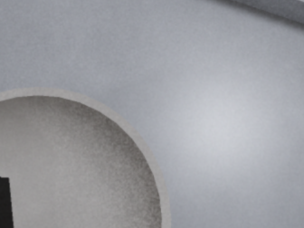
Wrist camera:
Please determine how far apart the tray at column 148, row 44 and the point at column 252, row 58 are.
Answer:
About 1.7 in.
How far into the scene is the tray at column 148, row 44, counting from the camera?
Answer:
About 7.8 in.
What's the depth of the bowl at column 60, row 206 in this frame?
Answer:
About 7.0 in.
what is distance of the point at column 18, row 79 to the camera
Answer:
About 7.6 in.
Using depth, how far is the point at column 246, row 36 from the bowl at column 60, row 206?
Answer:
About 4.0 in.
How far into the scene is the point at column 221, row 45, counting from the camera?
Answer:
About 7.9 in.
